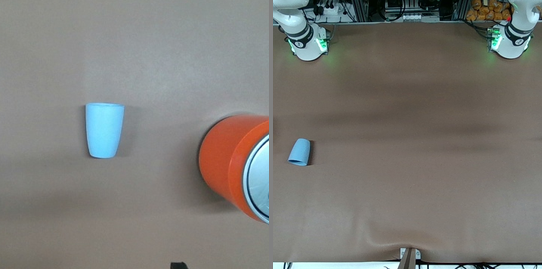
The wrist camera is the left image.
- vertical gripper-frame offset to the cup at (x=268, y=172)? Tell me briefly.
- Looks like 0.9 cm up.
- Is the cup at (x=268, y=172) found on the right side of the jaws from the camera's view? (Y/N)
- Y
- how much further forward from the fingertips to the cup at (x=268, y=172)
Tell me briefly.
- 28.5 cm from the fingertips.
